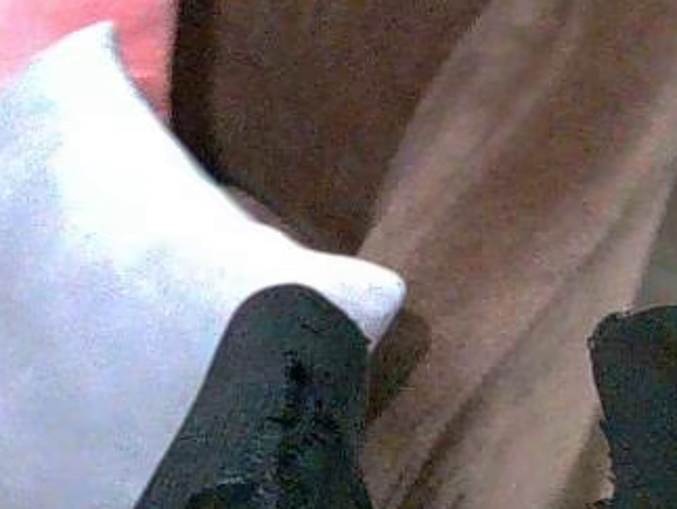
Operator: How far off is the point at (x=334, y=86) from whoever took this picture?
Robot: Around 0.725 m
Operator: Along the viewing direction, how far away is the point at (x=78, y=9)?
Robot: Around 0.766 m
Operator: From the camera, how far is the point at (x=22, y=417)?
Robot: Around 0.433 m
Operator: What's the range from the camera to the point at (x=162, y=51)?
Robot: Around 0.818 m
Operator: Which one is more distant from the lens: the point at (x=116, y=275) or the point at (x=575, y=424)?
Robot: The point at (x=575, y=424)
